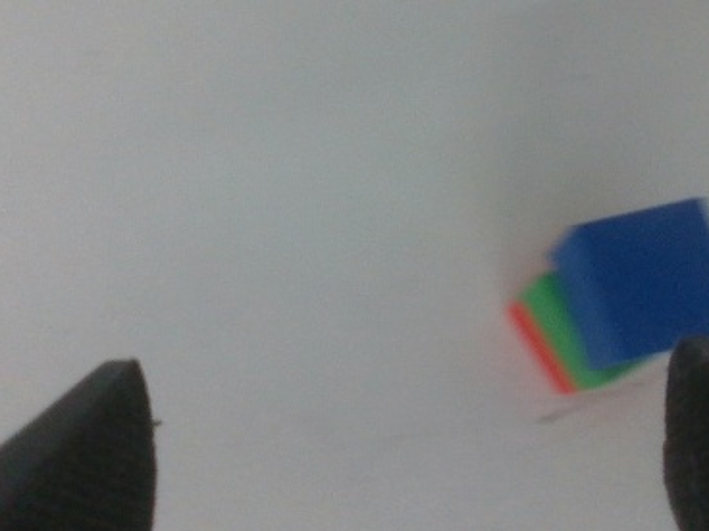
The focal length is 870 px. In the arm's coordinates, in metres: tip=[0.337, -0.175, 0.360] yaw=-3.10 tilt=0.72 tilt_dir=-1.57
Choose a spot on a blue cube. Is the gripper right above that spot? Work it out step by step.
Blue cube: at (652, 279)
Where the gripper would land: (394, 475)
Offset right in the picture ≈ 0.095 m
Offset up in the picture ≈ 0.061 m
Picture right, in the arm's axes = (cos(yaw), sin(yaw)) = (cos(-3.10), sin(-3.10)) = (-0.999, -0.042)
Picture up, in the arm's axes = (-sin(yaw), cos(yaw)) = (0.042, -0.999)
Move = offset right × picture right + offset up × picture up = 0.095 × (-0.999, -0.042) + 0.061 × (0.042, -0.999) = (-0.092, -0.065) m
Goal = tip + move = (0.337, -0.175) + (-0.092, -0.065) = (0.245, -0.240) m
Length of the move = √((-0.092)² + (-0.065)²) = 0.113 m
Lined up (within 0.02 m)? 0.113 ≥ 0.02, so no
